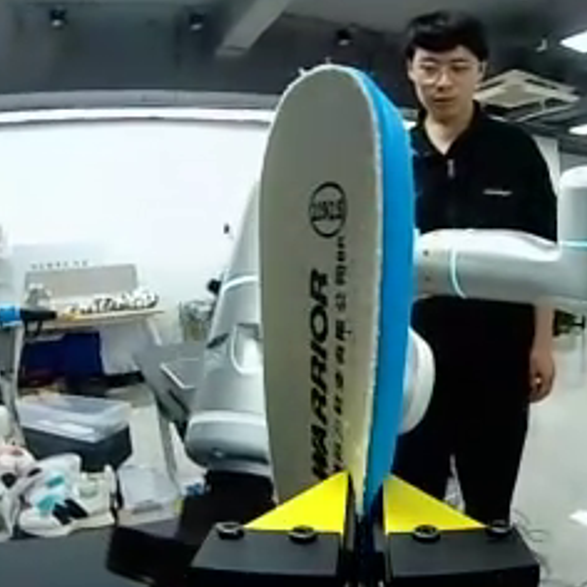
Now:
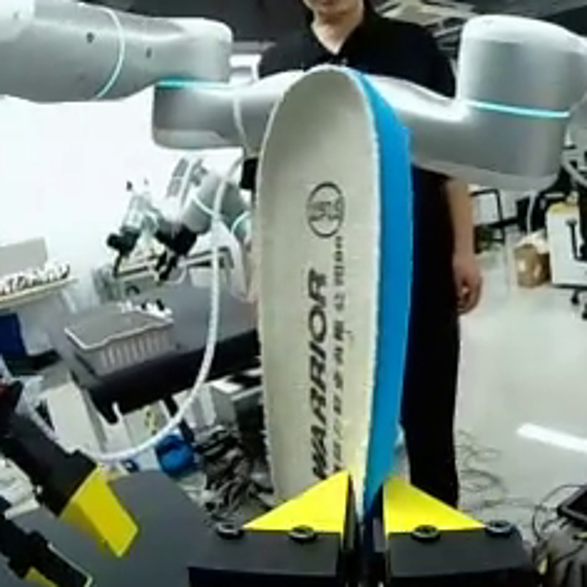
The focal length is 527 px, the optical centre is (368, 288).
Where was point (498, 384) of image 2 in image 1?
[559, 468]
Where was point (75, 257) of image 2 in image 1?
[165, 289]
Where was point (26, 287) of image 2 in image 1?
[112, 309]
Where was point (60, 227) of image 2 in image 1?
[154, 258]
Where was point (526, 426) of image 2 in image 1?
[579, 512]
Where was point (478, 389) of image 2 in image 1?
[539, 471]
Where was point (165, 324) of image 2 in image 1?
hidden
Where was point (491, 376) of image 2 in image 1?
[553, 460]
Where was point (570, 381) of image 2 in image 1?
out of view
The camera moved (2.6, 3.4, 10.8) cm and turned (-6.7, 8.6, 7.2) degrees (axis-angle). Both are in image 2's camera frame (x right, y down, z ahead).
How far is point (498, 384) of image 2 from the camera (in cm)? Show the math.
Same point in image 1: (559, 468)
Lens distortion: too large to triangulate
Depth by eye ≈ 262.3 cm
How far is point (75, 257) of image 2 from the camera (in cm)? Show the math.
Same point in image 1: (165, 289)
Lens distortion: too large to triangulate
Depth by eye ≈ 411.6 cm
